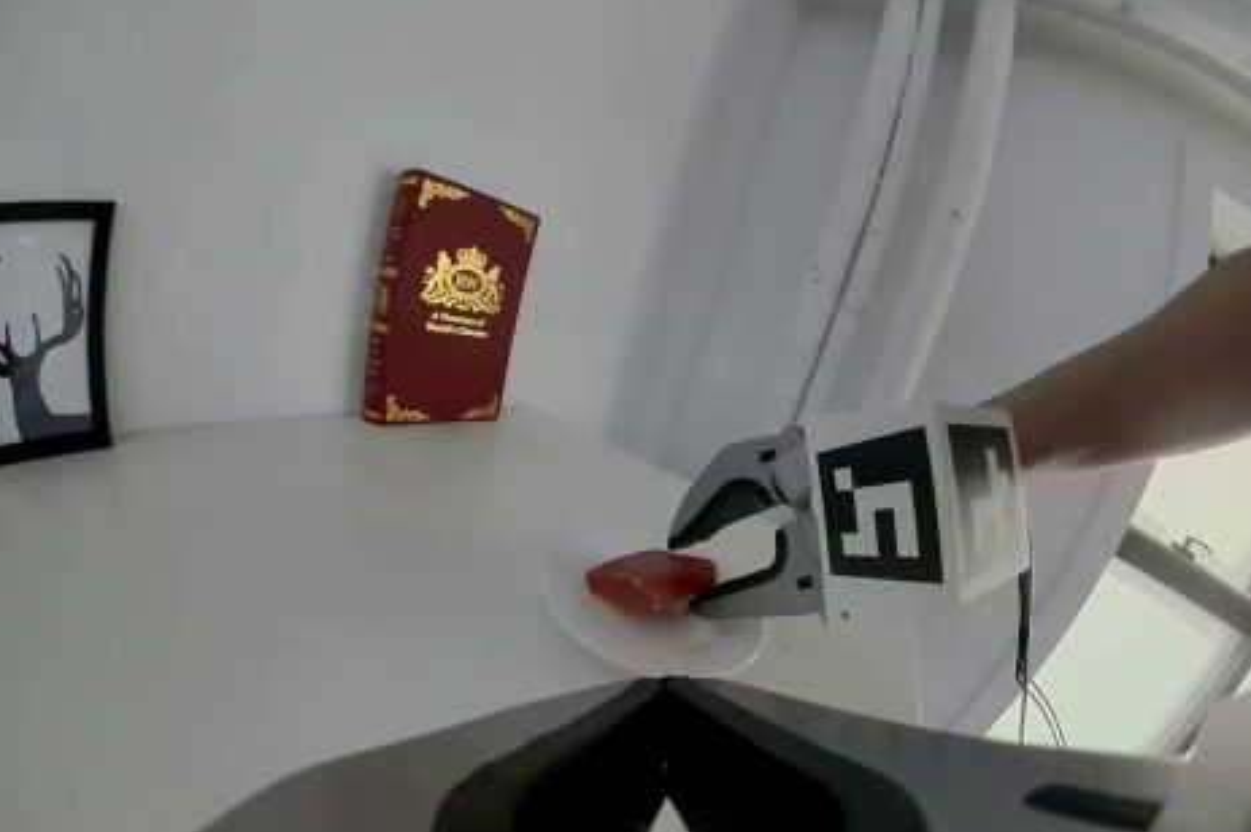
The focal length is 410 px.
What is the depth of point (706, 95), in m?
0.64
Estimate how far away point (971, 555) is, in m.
0.11
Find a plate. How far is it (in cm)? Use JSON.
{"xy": [593, 617], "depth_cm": 23.2}
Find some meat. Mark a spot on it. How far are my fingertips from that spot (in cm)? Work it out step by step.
Where the fingertips would meet: at (677, 656), depth ≈ 11.0 cm
Meat: at (647, 579), depth ≈ 23.7 cm
Ahead = object depth − fingertip depth = 23.7 − 11.0 = 12.7 cm
Right of the fingertips ≈ -0.9 cm
Down from the fingertips ≈ 1.3 cm
Distance = √(ahead² + right² + down²) = √(12.7² + (-0.9)² + 1.3²) = 12.8 cm
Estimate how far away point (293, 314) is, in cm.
31.6
